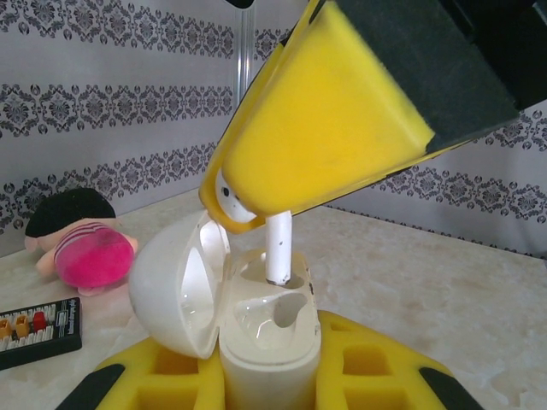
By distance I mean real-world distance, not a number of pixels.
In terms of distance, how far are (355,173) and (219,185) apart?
1.31 inches

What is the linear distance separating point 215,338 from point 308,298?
0.02 metres

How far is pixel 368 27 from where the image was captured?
6.2 centimetres

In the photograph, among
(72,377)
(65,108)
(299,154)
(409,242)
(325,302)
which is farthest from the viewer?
(409,242)

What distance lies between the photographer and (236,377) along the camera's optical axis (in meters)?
0.06

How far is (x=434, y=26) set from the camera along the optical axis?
0.07 metres

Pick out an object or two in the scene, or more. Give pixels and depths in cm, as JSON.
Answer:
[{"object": "open charging case", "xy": [269, 342], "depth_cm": 6.5}]

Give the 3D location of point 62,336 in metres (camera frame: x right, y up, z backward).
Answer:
(-0.200, -0.126, -0.325)

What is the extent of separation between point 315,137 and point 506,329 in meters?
0.46

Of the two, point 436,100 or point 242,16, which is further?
point 242,16

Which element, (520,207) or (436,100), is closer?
(436,100)

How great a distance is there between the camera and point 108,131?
1.943ft

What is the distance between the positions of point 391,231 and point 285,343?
0.63m

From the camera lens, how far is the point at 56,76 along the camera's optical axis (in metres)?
0.50

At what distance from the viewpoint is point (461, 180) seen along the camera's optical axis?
2.224 feet

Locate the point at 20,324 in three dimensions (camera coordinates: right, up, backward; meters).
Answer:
(-0.247, -0.117, -0.333)

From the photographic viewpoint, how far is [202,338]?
0.06 m

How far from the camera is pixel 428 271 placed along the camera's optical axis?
20.24 inches
